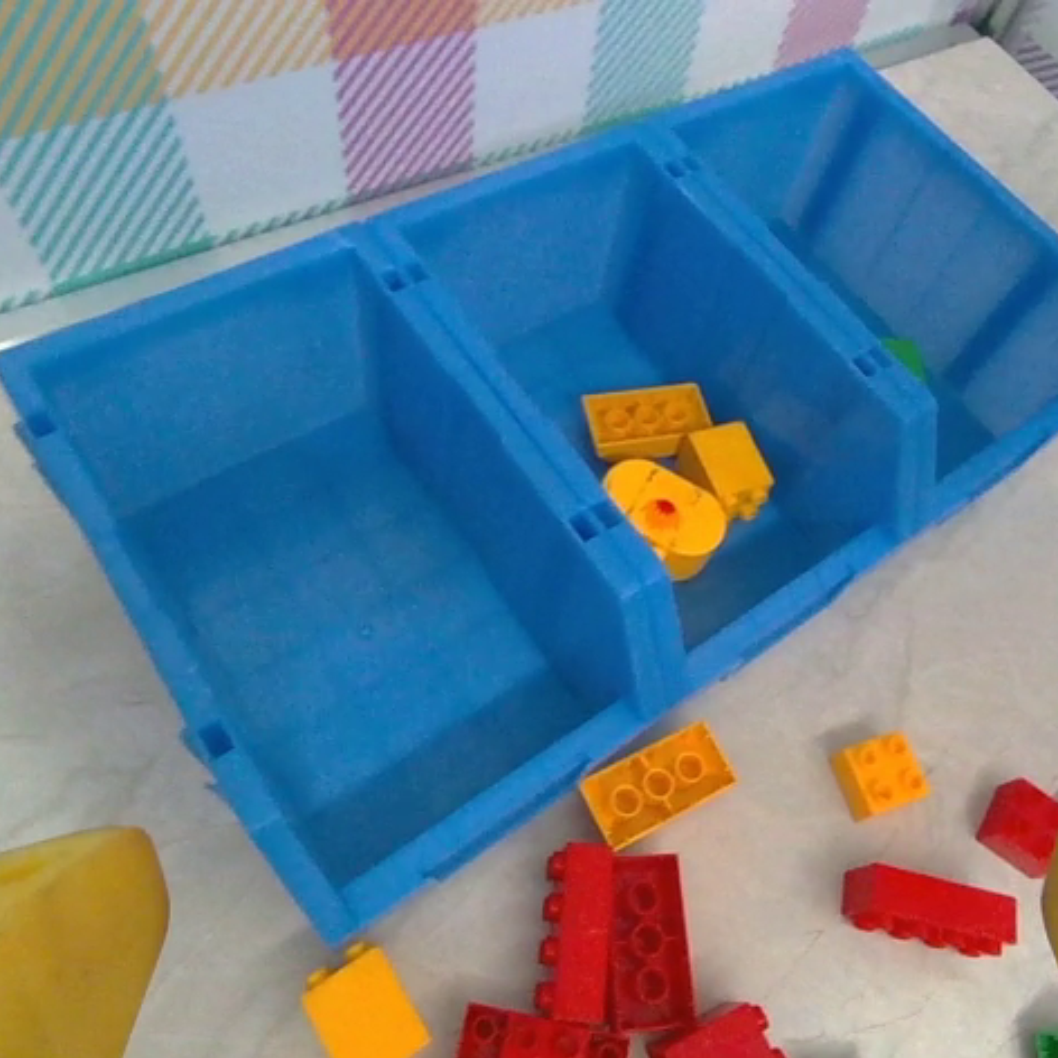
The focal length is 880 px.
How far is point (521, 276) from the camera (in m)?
0.454
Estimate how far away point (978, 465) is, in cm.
44.0
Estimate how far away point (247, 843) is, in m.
0.359
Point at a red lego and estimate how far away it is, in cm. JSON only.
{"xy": [944, 913], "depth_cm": 36.1}
